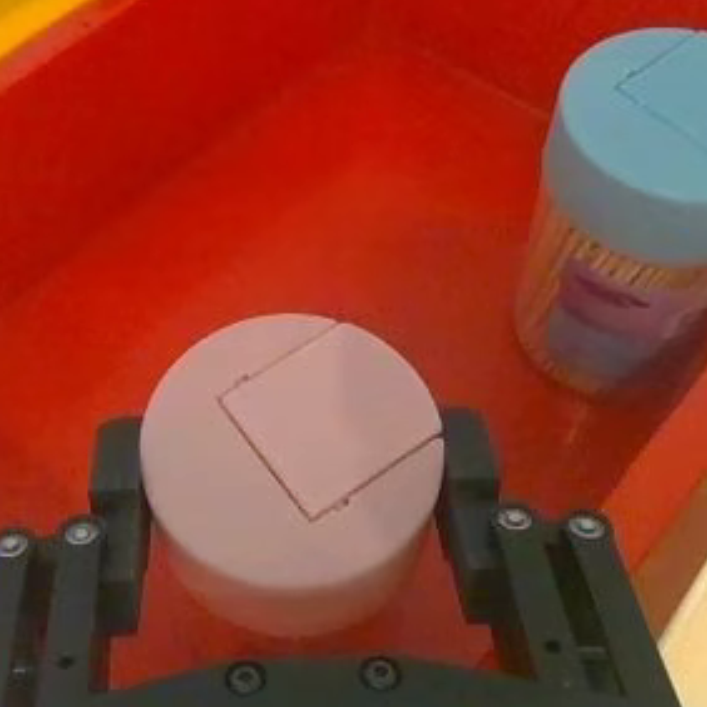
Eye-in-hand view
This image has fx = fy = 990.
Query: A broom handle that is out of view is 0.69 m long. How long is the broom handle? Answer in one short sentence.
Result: The broom handle is 0.69 m long.
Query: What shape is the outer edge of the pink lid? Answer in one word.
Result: Round
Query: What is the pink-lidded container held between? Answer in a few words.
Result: The two black gripper jaws
Query: Grasp planning: width of the pink-lidded jar at (287,507)?
Result: It measures about 1.9 inches.
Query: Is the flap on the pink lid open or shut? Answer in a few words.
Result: It is shut
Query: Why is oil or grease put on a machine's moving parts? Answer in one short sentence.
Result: It reduces friction and wear between the parts.
